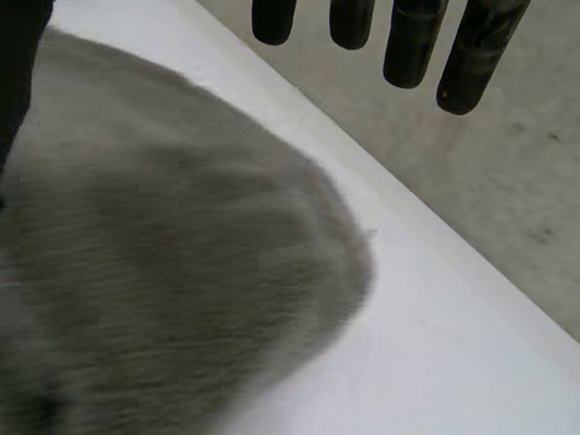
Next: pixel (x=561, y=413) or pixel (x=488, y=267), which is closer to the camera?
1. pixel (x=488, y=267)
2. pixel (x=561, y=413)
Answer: 2
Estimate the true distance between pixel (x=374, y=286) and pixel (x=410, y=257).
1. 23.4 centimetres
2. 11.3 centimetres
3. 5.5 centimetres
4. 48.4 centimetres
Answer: 2
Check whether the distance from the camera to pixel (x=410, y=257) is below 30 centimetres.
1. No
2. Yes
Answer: 1
